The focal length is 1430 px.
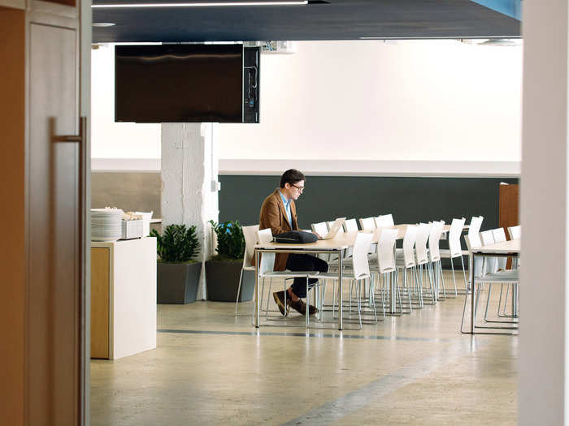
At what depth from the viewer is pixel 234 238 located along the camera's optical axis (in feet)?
54.2

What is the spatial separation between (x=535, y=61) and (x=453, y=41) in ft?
59.5

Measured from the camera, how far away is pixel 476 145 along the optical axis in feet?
79.0

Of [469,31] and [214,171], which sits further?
[214,171]

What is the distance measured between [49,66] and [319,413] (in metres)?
3.16

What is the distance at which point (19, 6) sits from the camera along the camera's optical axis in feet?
20.6

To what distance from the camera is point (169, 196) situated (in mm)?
16654

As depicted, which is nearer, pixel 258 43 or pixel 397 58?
pixel 258 43

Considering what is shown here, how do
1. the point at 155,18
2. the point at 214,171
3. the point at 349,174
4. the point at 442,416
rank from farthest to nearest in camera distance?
1. the point at 349,174
2. the point at 214,171
3. the point at 155,18
4. the point at 442,416

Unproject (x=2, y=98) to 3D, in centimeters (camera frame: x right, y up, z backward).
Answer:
(-126, 51, -638)

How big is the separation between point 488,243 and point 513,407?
626cm

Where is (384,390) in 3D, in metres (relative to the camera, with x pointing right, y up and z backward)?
(0.67, -1.20, -9.61)

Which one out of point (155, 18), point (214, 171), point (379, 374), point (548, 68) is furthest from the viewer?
point (214, 171)

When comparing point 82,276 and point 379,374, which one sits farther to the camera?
point 379,374

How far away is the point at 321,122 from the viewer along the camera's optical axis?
2507 cm

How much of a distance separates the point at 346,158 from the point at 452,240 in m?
7.69

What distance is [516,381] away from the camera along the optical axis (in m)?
9.98

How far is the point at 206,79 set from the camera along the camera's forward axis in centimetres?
1351

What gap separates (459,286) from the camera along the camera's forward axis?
1951cm

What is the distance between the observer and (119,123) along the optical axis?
25.6 meters

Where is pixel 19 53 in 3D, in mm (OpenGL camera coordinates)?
(-1169, 707, -6315)

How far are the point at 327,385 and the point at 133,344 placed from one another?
226 centimetres

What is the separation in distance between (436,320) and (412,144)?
10.2m
